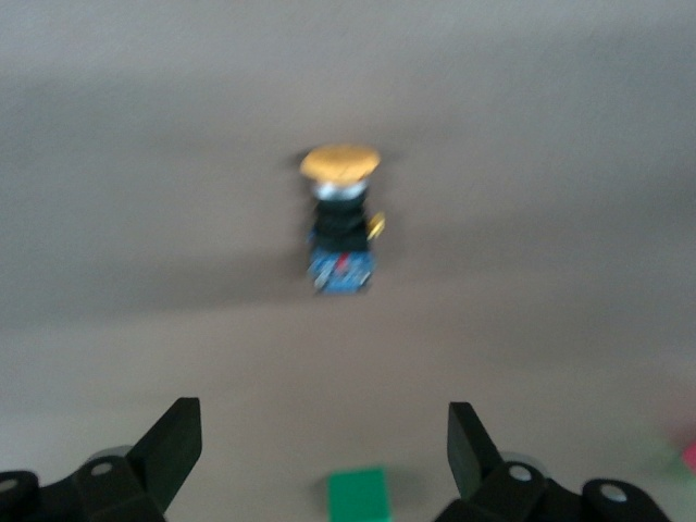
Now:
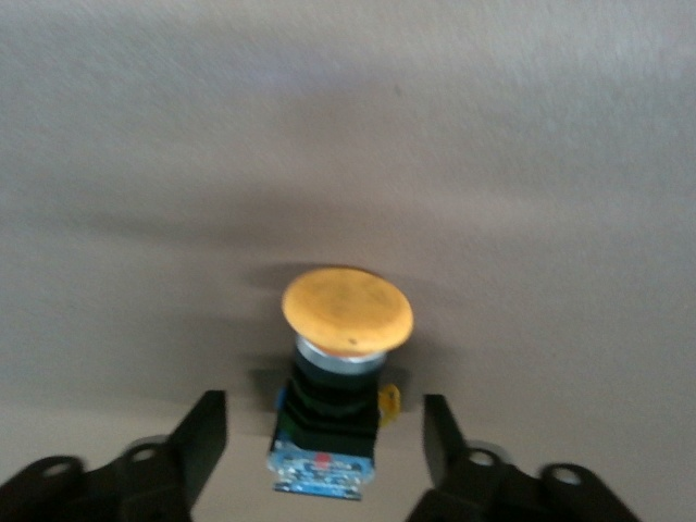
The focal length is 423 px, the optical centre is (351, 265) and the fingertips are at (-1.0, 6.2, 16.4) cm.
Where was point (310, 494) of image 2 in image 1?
[337, 293]
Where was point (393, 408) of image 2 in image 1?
[380, 229]
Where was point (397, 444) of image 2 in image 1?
[389, 264]
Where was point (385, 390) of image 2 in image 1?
[374, 220]
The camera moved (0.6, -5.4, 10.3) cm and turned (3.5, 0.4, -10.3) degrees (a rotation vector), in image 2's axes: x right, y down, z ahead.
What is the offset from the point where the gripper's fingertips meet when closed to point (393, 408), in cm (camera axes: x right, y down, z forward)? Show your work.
In image 1: (380, 229)
Lens distortion: small
With the camera's turn undone = (380, 229) rotated by (-3.5, -0.4, 10.3) degrees = (381, 260)
Disparity in y = 260 - 408 = -148 px
Pixels from centre = 260 - 265 = -5 px
Depth = (focal length · move down - pixels from centre · move ahead) / disparity = (423 · (-5.4) - (-5) · 10.3) / (-148) = (-2284.2 - (-51.5)) / (-148) = -2232.7 / (-148) = 15.1 cm
Right of the camera = (x - centre x) · depth / focal length = (393 - 351) · 15.1 / 423 = 1.5 cm
Down from the camera = (y - centre y) · depth / focal length = (408 - 265) · 15.1 / 423 = 5.1 cm
From the fingertips = (right, down, depth) - fingertips = (1.5, 5.1, 15.1) - (-1.0, 6.2, 16.4) = (2.5, -1.1, -1.3) cm
Would the fingertips close on that exact spot? maybe
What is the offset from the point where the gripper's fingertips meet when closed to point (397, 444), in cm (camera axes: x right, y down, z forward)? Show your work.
In image 1: (389, 264)
Lens distortion: small
With the camera's turn undone = (389, 264) rotated by (-3.5, -0.4, 10.3) degrees = (383, 296)
Disparity in y = 296 - 444 = -148 px
Pixels from centre = 296 - 265 = 31 px
Depth = (focal length · move down - pixels from centre · move ahead) / disparity = (423 · (-5.4) - 31 · 10.3) / (-148) = (-2284.2 - 319.3) / (-148) = -2603.5 / (-148) = 17.6 cm
Right of the camera = (x - centre x) · depth / focal length = (397 - 351) · 17.6 / 423 = 1.9 cm
Down from the camera = (y - centre y) · depth / focal length = (444 - 265) · 17.6 / 423 = 7.4 cm
From the fingertips = (right, down, depth) - fingertips = (1.9, 7.4, 17.6) - (-1.0, 6.2, 16.4) = (2.9, 1.2, 1.2) cm
Would the fingertips close on that exact spot? maybe
